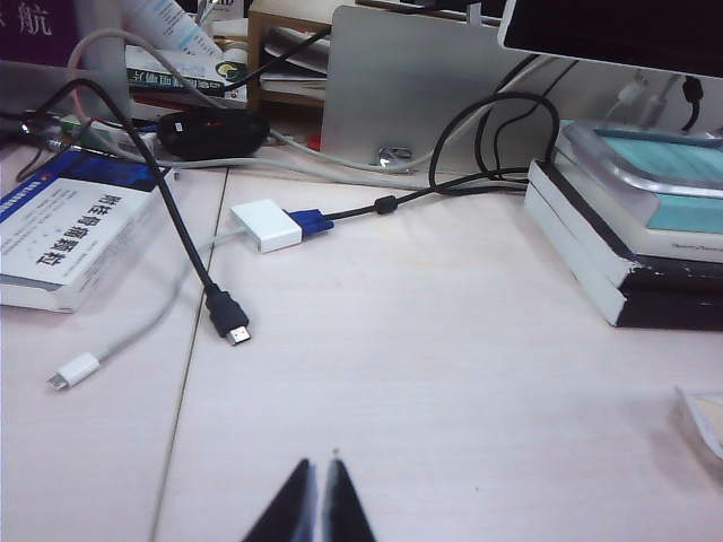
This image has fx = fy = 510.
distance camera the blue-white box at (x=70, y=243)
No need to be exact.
Roughly 37 cm

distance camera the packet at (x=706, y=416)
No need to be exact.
Roughly 35 cm

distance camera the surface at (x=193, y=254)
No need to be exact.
Roughly 36 cm

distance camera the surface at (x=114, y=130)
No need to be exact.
Roughly 50 cm

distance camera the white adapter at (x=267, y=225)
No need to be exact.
Roughly 44 cm

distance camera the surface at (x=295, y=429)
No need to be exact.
Roughly 29 cm

